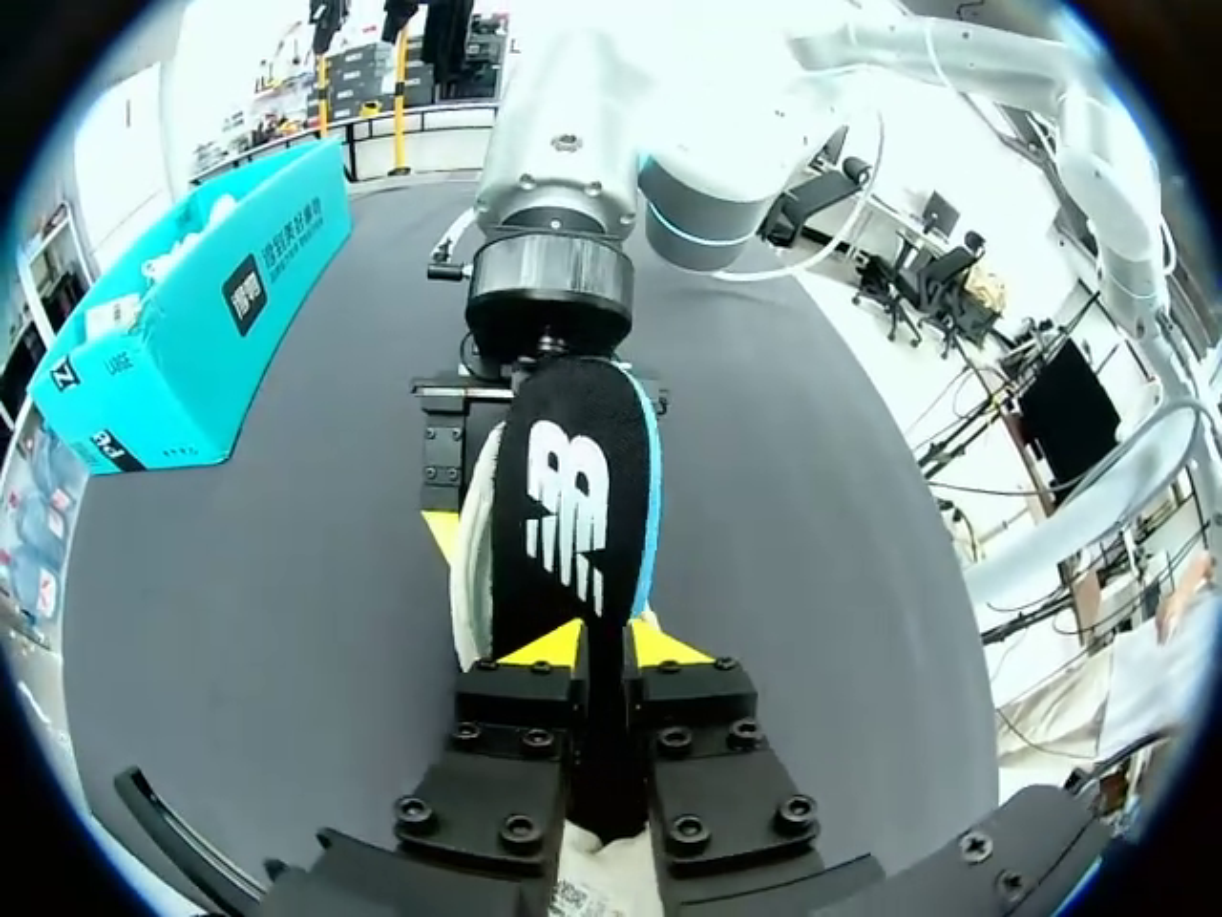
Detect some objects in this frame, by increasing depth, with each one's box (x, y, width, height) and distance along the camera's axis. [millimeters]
black office chair: [760, 157, 111, 91], 1738 mm
black office chair: [852, 256, 70, 92], 2378 mm

